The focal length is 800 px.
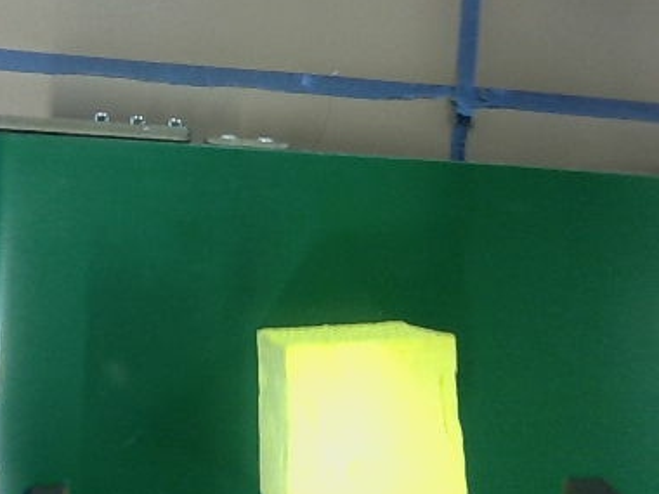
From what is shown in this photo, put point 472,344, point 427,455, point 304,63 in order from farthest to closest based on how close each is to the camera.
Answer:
point 304,63 > point 472,344 > point 427,455

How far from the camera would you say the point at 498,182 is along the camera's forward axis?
32.6 cm

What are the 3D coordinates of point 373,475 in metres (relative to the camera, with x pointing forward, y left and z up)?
(0.267, -0.014, -0.074)

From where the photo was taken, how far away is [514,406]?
1.082ft

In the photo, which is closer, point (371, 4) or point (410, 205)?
point (410, 205)

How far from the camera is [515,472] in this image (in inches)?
12.99

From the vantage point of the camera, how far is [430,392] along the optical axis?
10.71 inches

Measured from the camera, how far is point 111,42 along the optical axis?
36.2 centimetres

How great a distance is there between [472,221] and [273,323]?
0.089m

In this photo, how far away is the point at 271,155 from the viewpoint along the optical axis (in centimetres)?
30.8

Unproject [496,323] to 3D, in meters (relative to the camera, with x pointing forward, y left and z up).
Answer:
(0.328, -0.066, -0.030)

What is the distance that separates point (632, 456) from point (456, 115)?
0.168 m

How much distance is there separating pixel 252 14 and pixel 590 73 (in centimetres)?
16.9

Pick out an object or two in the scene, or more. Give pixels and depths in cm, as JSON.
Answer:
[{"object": "yellow block", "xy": [363, 429], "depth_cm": 26.7}]

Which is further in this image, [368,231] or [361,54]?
[361,54]

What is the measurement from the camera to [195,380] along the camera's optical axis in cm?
30.4

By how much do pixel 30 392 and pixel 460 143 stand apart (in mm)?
227

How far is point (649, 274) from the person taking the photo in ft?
1.119
